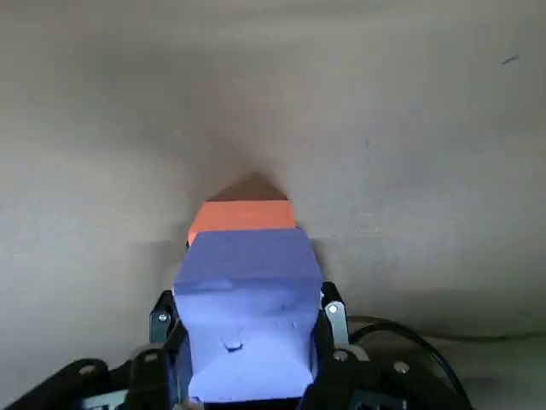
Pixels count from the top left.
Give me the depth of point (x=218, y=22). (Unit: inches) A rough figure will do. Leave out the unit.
8

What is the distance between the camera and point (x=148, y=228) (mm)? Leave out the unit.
248

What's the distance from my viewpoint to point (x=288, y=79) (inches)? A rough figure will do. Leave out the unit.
9

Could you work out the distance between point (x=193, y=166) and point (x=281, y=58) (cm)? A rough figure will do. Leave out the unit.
9

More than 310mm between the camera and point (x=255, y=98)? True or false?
false

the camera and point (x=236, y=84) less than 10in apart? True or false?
true

